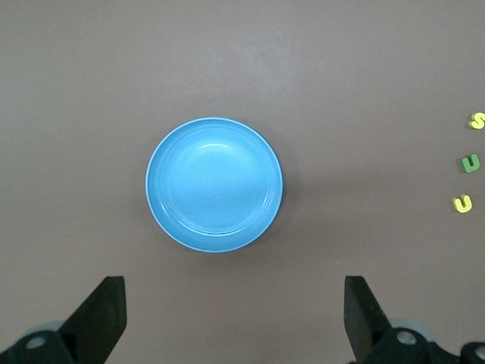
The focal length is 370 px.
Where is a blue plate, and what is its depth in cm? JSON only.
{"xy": [213, 172], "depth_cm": 55.2}
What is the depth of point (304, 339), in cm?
57.7
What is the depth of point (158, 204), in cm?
54.2
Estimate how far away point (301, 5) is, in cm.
53.9
